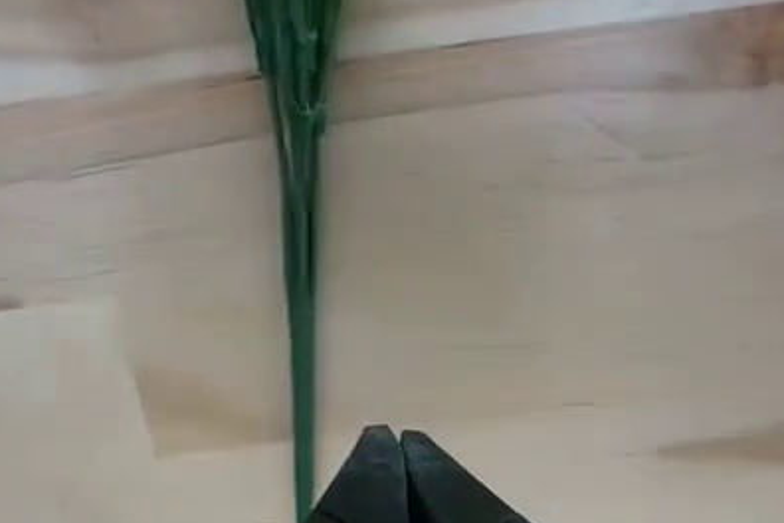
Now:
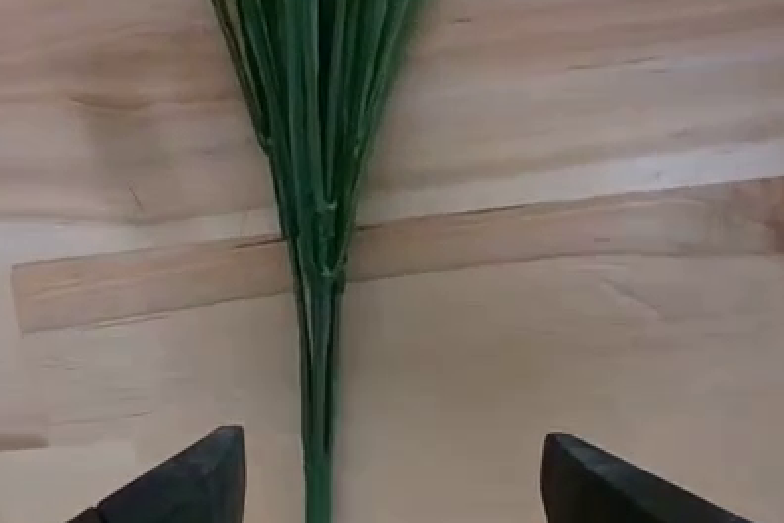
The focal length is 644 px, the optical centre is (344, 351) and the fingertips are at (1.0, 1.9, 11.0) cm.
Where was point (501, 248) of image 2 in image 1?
[485, 84]
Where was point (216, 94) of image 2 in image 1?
out of view
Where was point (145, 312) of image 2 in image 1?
[113, 160]
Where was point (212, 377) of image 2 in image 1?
[189, 229]
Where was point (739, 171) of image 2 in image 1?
out of view
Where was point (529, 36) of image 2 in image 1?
out of view
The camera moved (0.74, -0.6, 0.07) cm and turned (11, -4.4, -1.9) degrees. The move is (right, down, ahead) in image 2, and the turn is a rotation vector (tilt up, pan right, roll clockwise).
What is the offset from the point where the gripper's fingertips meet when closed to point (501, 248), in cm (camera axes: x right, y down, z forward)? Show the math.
In image 1: (485, 84)
Lens distortion: small
Without the rotation = (485, 84) rotated by (-11, 4.4, 1.9) degrees = (535, 221)
Disparity in x = 535 - 501 = 34 px
Pixels from centre = 535 - 344 = 191 px
Depth = (focal length * move right - pixels from centre * move ahead) / disparity = (644 * 0.74 - 191 * 0.07) / 34 = (476.56 - 13.37) / 34 = 463.19 / 34 = 13.6 cm
Right of the camera = (x - centre x) * depth / focal length = (501 - 344) * 13.6 / 644 = 3.3 cm
Down from the camera = (y - centre y) * depth / focal length = (248 - 351) * 13.6 / 644 = -2.2 cm
Offset = (right, down, depth) - fingertips = (3.3, -2.2, 13.6) - (1.0, 1.9, 11.0) = (2.3, -4.1, 2.6) cm
Would the fingertips close on that exact spot? no
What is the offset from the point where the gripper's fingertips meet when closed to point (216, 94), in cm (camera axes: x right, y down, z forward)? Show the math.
In image 1: out of view, so can't triangulate
Depth by eye ~ 13.4 cm
Right of the camera = (x - centre x) * depth / focal length = (216 - 344) * 13.4 / 644 = -2.7 cm
Down from the camera = (y - centre y) * depth / focal length = (94 - 351) * 13.4 / 644 = -5.3 cm
Offset = (right, down, depth) - fingertips = (-2.7, -5.3, 13.4) - (1.0, 1.9, 11.0) = (-3.7, -7.2, 2.4) cm
Would the fingertips close on that exact spot? no
